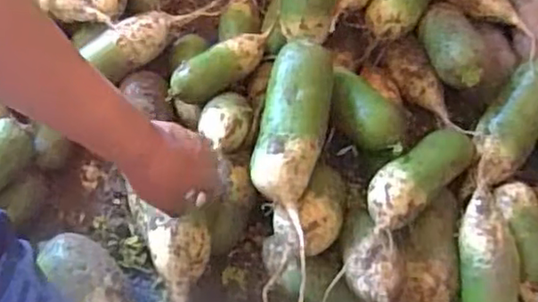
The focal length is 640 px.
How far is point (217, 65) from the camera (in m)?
0.773
